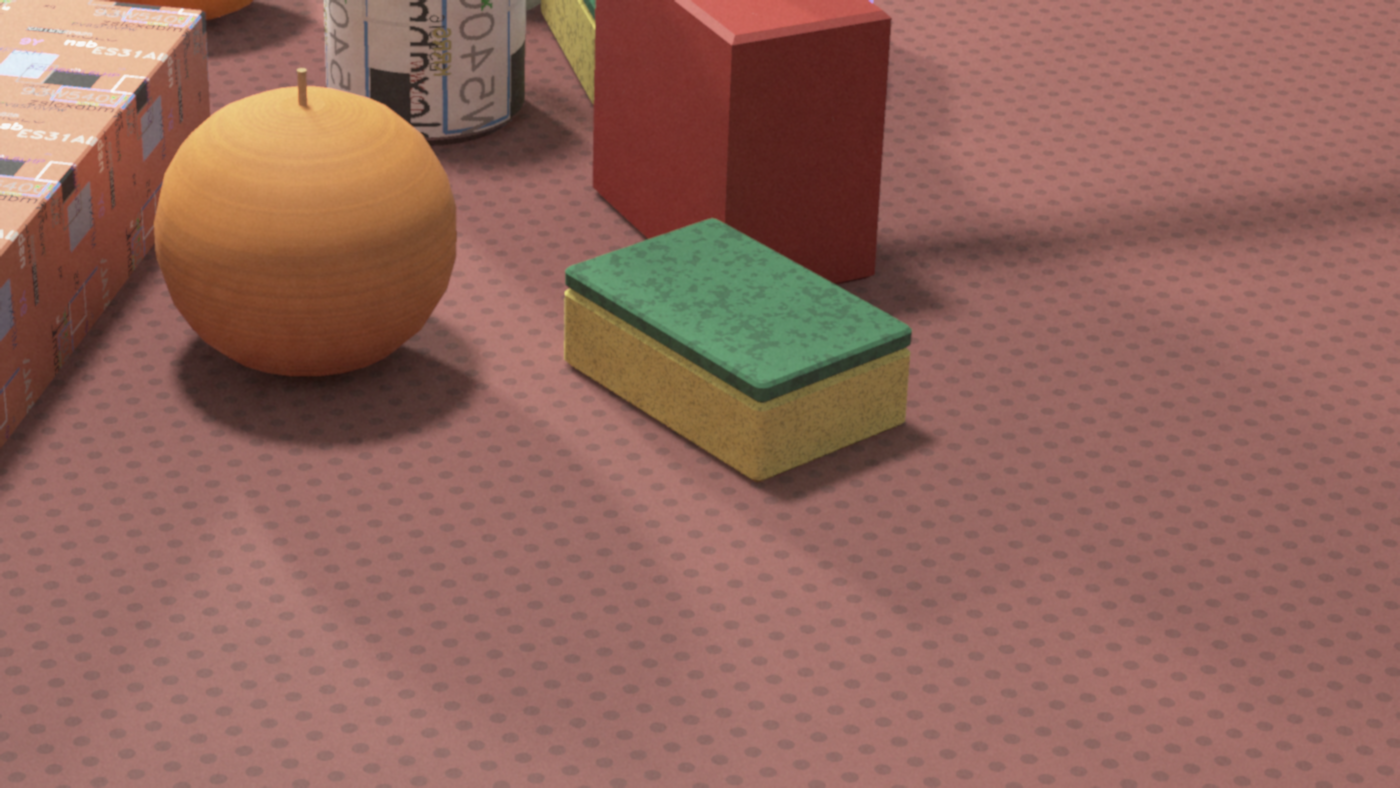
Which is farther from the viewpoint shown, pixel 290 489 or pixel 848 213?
pixel 848 213

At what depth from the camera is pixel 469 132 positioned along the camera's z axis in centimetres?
100.8

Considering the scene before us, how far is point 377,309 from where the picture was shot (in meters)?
0.838

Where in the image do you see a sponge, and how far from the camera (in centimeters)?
(737,347), 83.0 centimeters

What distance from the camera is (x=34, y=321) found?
2.773ft

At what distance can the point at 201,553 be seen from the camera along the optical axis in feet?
2.590

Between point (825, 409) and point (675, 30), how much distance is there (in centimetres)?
13.8

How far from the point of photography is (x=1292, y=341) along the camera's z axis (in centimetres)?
91.0

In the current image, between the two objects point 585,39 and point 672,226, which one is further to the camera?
point 585,39

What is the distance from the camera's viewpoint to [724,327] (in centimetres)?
84.0

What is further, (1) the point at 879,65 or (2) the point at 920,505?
(1) the point at 879,65

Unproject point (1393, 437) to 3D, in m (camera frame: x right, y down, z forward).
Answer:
(0.194, 0.012, 0.862)

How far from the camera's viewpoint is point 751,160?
2.933ft

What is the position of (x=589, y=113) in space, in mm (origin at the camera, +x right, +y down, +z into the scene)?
(-37, -94, 1037)

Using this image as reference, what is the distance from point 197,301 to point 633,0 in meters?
0.172

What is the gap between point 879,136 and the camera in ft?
2.991

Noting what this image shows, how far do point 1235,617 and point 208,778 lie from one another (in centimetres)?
26.0

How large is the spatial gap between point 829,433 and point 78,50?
26.9 centimetres
